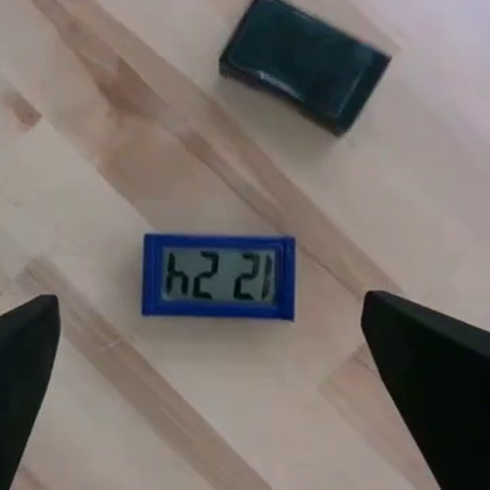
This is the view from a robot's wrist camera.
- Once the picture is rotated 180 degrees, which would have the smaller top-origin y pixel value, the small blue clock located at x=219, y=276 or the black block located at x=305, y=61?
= the small blue clock
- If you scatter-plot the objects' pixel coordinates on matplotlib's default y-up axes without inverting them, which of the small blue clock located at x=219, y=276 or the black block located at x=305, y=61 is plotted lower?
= the black block
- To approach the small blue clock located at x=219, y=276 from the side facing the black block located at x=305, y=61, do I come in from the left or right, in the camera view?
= right
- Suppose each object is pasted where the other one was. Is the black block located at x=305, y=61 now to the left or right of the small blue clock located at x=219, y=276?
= left
